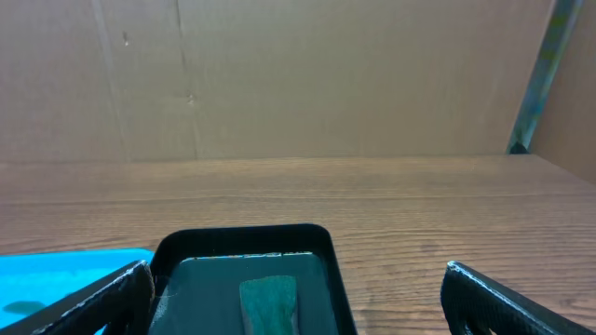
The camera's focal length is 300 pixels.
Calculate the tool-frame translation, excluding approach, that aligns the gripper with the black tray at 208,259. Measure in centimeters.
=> 10.5 to the left, 17.8 down
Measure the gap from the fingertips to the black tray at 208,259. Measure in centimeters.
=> 29.3
